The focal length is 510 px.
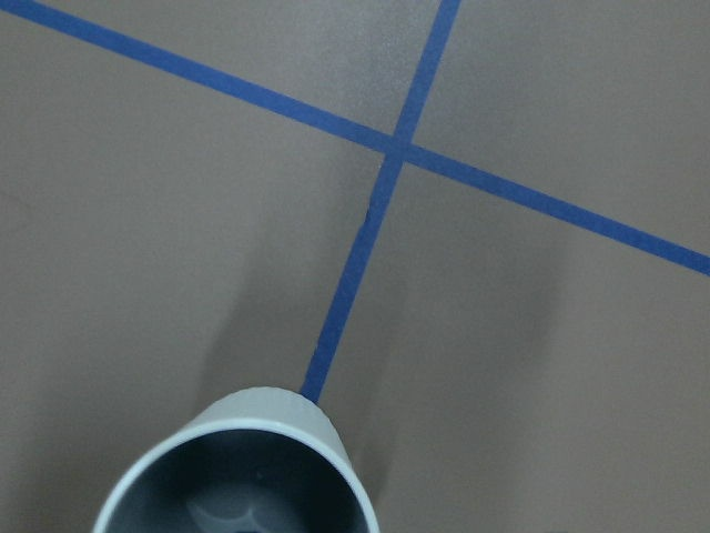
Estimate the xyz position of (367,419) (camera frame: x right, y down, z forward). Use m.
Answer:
(0.005, 0.073, 0.244)

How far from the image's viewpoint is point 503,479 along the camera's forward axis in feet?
0.814

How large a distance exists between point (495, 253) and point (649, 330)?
90 millimetres

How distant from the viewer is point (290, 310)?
0.804 ft

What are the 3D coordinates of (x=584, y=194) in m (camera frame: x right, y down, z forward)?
(0.118, -0.036, 0.266)

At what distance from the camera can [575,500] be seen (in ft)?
0.823

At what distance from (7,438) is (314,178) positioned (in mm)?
182

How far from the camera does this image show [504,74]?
0.267 metres

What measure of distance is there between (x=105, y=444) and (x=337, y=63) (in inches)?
8.34

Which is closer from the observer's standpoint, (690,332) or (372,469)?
(372,469)

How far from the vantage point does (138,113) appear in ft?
0.808

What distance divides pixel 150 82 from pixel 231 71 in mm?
39

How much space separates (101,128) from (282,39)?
0.098 meters

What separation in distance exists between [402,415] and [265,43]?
195 mm

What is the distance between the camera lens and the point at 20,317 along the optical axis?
0.233 meters

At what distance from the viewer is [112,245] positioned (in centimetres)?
23.9

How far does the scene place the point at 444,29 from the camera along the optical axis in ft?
0.874

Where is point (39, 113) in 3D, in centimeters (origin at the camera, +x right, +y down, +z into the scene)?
(-15.0, -7.1, 24.2)

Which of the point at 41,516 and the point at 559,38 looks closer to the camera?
the point at 41,516

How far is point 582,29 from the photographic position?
275 mm
